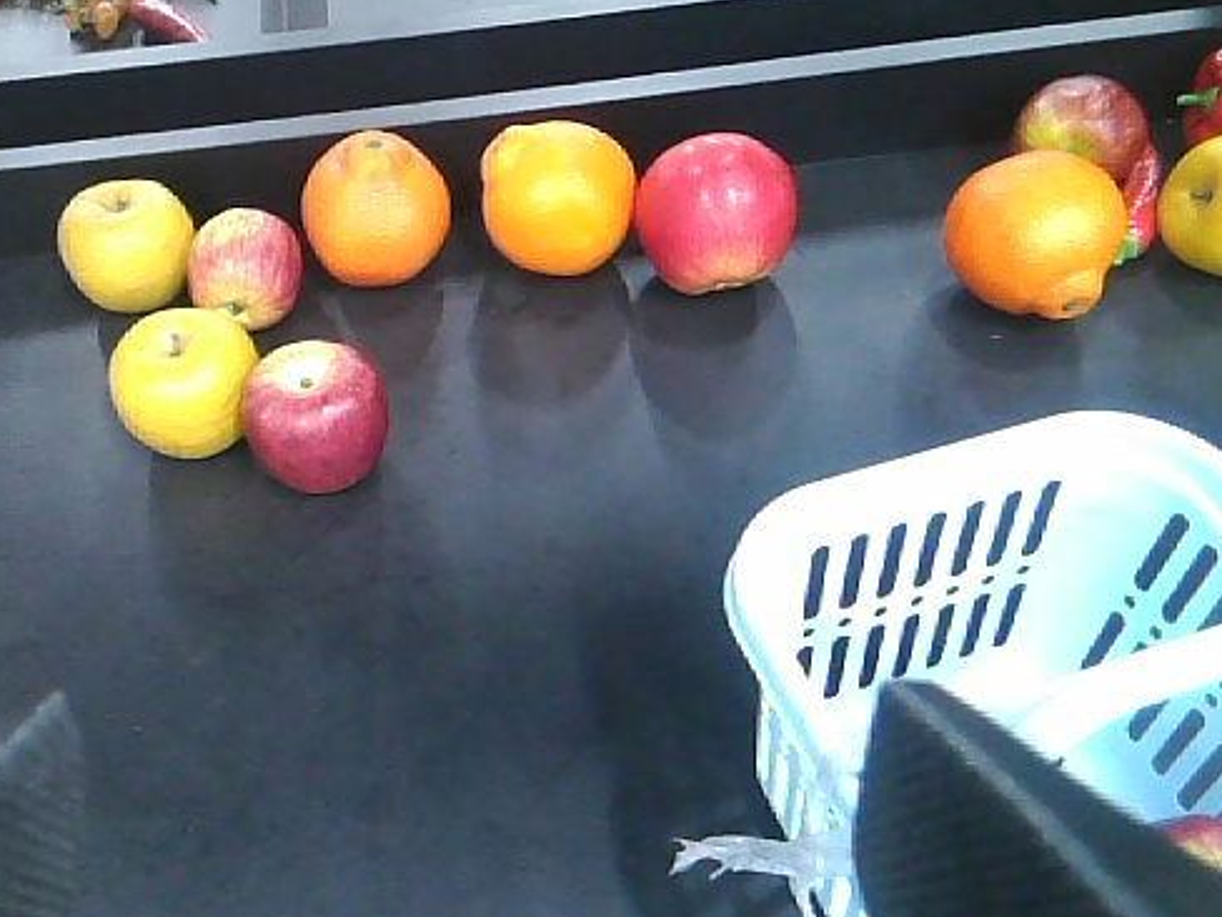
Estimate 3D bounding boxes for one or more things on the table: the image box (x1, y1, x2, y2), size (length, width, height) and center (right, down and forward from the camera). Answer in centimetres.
- yellow apple: [108, 308, 258, 458], [7.3, 6.0, 6.5], [-22.7, -3.1, 65.2] cm

